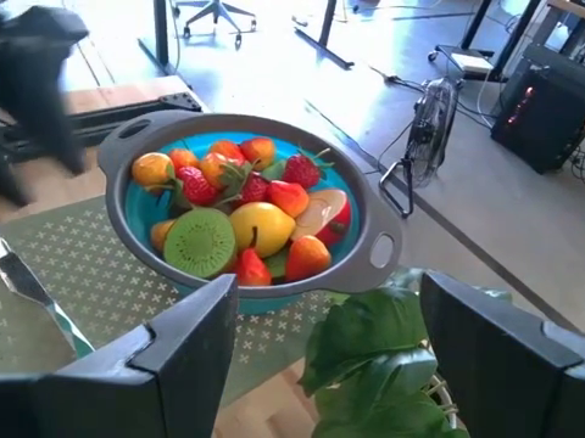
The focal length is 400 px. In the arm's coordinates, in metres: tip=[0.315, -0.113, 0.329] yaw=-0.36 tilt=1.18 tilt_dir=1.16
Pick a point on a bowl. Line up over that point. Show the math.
Bowl: at (249, 219)
Going straight down, the gripper lands: below the picture
Offset right in the picture ≈ -0.034 m
Offset up in the picture ≈ 0.142 m
Picture right, in the arm's axes = (cos(yaw), sin(yaw)) = (cos(-0.36), sin(-0.36)) = (0.936, -0.352)
Picture up, in the arm's axes = (-sin(yaw), cos(yaw)) = (0.352, 0.936)
Move = offset right × picture right + offset up × picture up = -0.034 × (0.936, -0.352) + 0.142 × (0.352, 0.936) = (0.018, 0.145) m
New position = tip + move = (0.315, -0.113) + (0.018, 0.145) = (0.333, 0.032) m
Distance to move = √(0.018² + 0.145²) = 0.146 m
Lined up before moving (within 0.02 m)? 0.146 ≥ 0.02, so no
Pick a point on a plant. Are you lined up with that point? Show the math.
Plant: at (378, 358)
Going straight down, the gripper lands: below the picture
Offset right in the picture ≈ 0.056 m
Offset up in the picture ≈ 0.054 m
Picture right, in the arm's axes = (cos(yaw), sin(yaw)) = (cos(-0.36), sin(-0.36)) = (0.936, -0.352)
Picture up, in the arm's axes = (-sin(yaw), cos(yaw)) = (0.352, 0.936)
Move = offset right × picture right + offset up × picture up = 0.056 × (0.936, -0.352) + 0.054 × (0.352, 0.936) = (0.071, 0.031) m
New position = tip + move = (0.315, -0.113) + (0.071, 0.031) = (0.386, -0.082) m
Distance to move = √(0.071² + 0.031²) = 0.077 m
Lined up (within 0.02 m)? 0.077 ≥ 0.02, so no
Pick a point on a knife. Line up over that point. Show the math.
Knife: at (28, 286)
Going straight down, the gripper lands: below the picture
Offset right in the picture ≈ -0.192 m
Offset up in the picture ≈ 0.110 m
Picture right, in the arm's axes = (cos(yaw), sin(yaw)) = (cos(-0.36), sin(-0.36)) = (0.936, -0.352)
Picture up, in the arm's axes = (-sin(yaw), cos(yaw)) = (0.352, 0.936)
Move = offset right × picture right + offset up × picture up = -0.192 × (0.936, -0.352) + 0.110 × (0.352, 0.936) = (-0.141, 0.171) m
New position = tip + move = (0.315, -0.113) + (-0.141, 0.171) = (0.174, 0.058) m
Distance to move = √((-0.141)² + 0.171²) = 0.222 m
Lined up before moving (within 0.02 m)? 0.222 ≥ 0.02, so no
